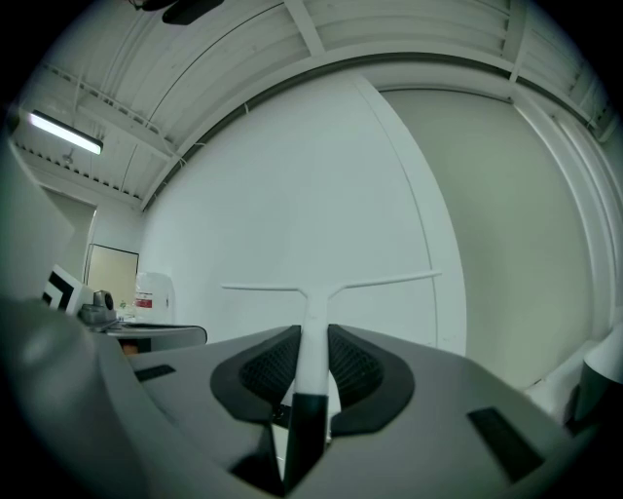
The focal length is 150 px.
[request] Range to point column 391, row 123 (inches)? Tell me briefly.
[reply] I'd estimate 17.8 inches.
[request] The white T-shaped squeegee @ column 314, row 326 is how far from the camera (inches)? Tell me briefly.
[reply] Roughly 4.0 inches.
